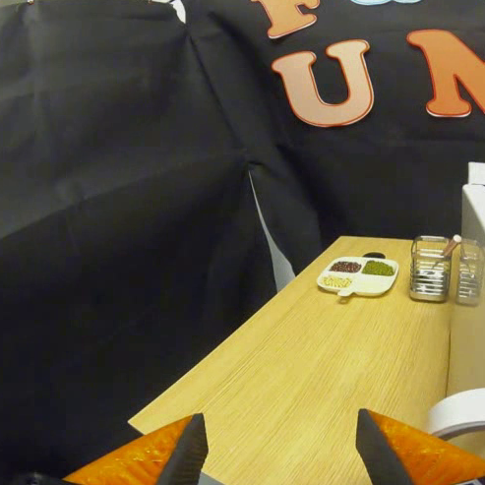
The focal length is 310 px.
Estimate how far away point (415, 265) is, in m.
0.539
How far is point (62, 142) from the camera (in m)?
0.519
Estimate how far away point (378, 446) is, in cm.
10.6
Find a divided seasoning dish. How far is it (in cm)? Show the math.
Pixel: (359, 275)
Opposite edges: (319, 276), (396, 276)
Span in the image = 396 - 319 = 77 px
Actual span ≈ 16.0 cm
Depth = focal length × actual span / span in the image = 310 × 16.0 / 77 = 64.4 cm
